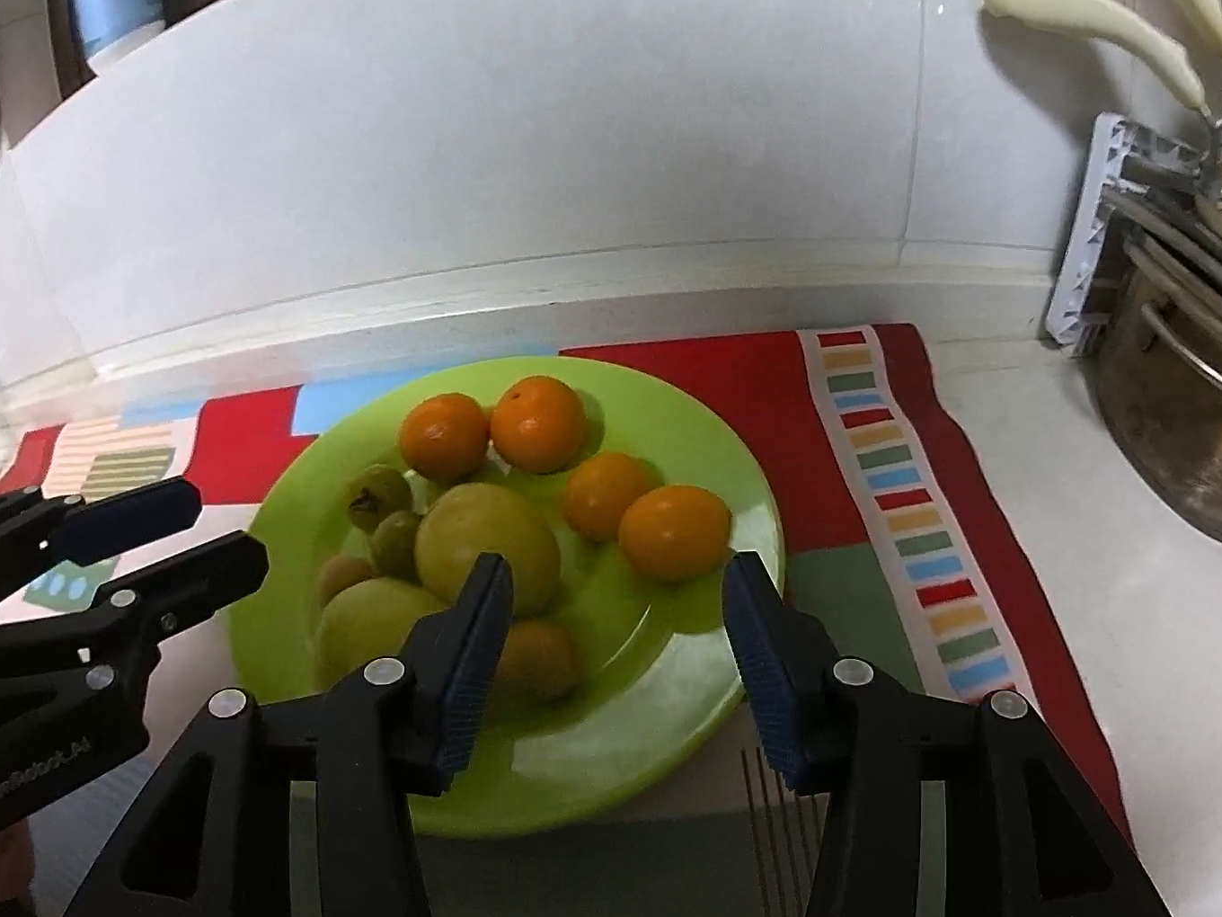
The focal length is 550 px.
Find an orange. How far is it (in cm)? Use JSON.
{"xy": [536, 424], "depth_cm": 22.2}
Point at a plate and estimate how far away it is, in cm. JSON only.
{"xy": [661, 680], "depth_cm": 15.6}
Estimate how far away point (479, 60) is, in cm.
21.2
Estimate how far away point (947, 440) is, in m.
0.235
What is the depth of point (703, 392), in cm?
26.7
